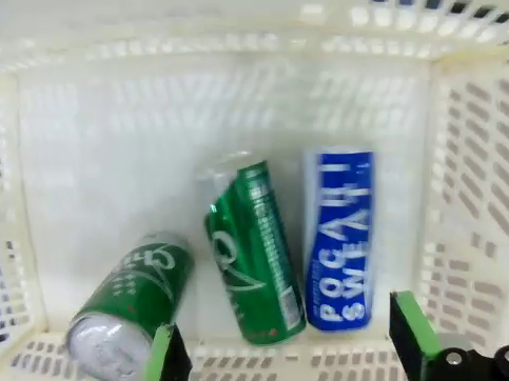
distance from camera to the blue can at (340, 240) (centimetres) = 22.1
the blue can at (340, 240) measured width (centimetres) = 4.0
